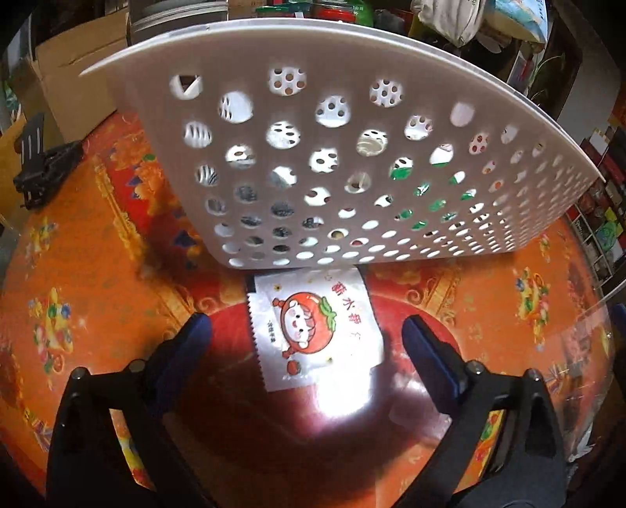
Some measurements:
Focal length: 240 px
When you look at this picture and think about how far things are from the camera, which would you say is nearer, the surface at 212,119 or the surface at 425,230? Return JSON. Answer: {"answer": "surface at 212,119"}
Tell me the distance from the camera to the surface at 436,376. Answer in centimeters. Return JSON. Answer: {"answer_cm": 7.8}
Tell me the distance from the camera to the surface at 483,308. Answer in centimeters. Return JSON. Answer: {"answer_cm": 17.2}
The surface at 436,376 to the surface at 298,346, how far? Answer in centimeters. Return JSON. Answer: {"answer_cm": 8.6}
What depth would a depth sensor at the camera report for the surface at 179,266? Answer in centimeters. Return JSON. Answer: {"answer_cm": 16.5}
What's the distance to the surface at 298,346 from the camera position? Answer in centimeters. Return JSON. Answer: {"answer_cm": 14.1}
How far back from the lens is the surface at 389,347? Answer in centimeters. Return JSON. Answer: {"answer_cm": 14.8}
